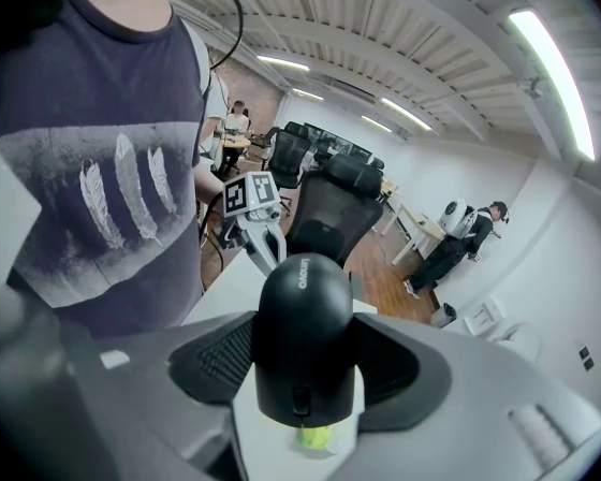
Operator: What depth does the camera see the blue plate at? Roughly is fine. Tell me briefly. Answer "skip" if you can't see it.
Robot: skip
Operator: Tell me the distance from the camera to pixel (392, 122). Roughly is fine. Tell me briefly.
Robot: 3.8 metres, roughly.
Operator: Work out how much farther pixel (260, 105) lies from the camera than the mouse located at (302, 332) does. Roughly is fine. Tell me briefly. Answer "skip" if you can't see it.
Robot: Estimated 3.7 metres.
